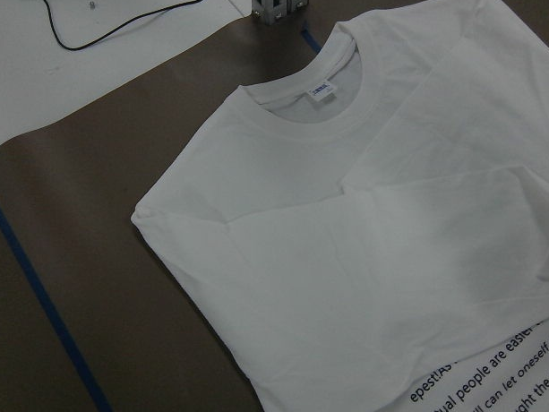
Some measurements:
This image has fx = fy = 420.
For this image, determine the depth of pixel (98,287). A rough figure will do.
It's roughly 404mm from the lens.
how far pixel (331,162) from pixel (98,287)
A rough figure will do.
Estimated: 268mm.
What's the depth of pixel (343,264) in this frame? A rough figure will do.
That's 407mm.
How far does pixel (514,275) lie from the point of view of this shot? A rough figure will do.
Looks like 400mm.
I need to know: is pixel (112,72) over 300mm from the camera? (yes/no)
Yes
i need the depth for pixel (168,238)
A rough figure will do.
Roughly 419mm from the viewpoint.
the depth at pixel (331,162)? A rough figure will do.
Depth: 448mm.
Find the distance between pixel (406,64) and the camera. A rough figure will do.
Roughly 492mm.
